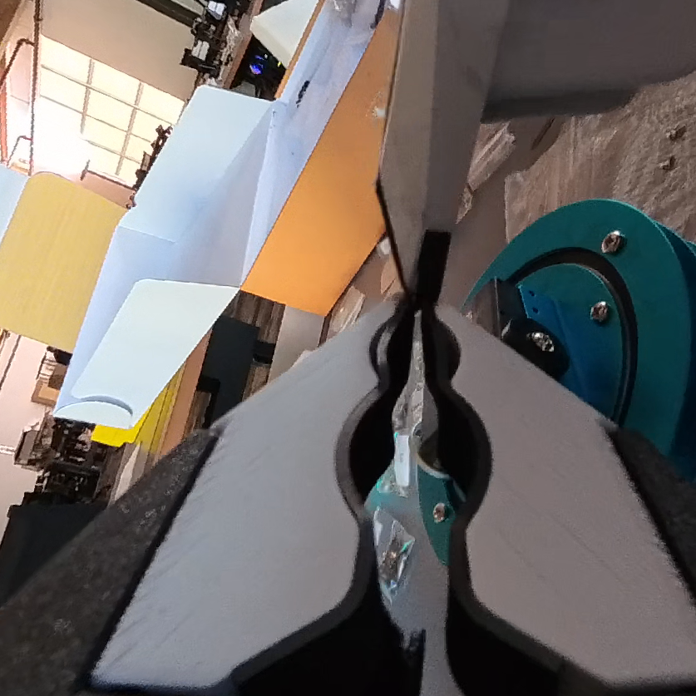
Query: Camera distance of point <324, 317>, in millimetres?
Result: Looks like 659 millimetres.
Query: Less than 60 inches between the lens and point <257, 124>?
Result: Yep
